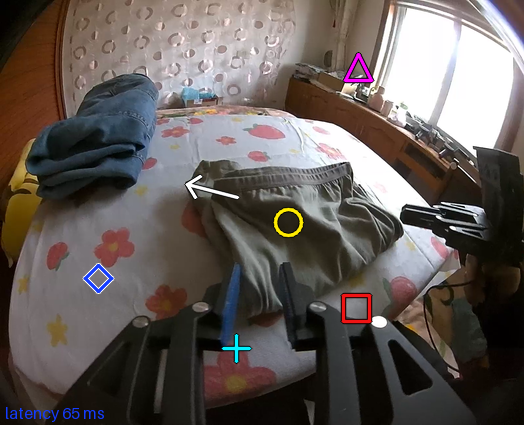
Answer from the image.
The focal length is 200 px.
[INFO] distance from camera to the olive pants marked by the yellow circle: 165 mm.
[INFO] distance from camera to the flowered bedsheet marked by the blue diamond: 126 mm.
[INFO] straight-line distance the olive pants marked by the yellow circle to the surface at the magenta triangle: 2275 mm.
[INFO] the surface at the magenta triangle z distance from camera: 1474 mm.
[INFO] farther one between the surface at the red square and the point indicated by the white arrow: The point indicated by the white arrow.
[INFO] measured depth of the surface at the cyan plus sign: 116 mm.
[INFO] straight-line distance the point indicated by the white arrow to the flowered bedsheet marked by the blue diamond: 129 mm.
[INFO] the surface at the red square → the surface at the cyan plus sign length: 108 mm.
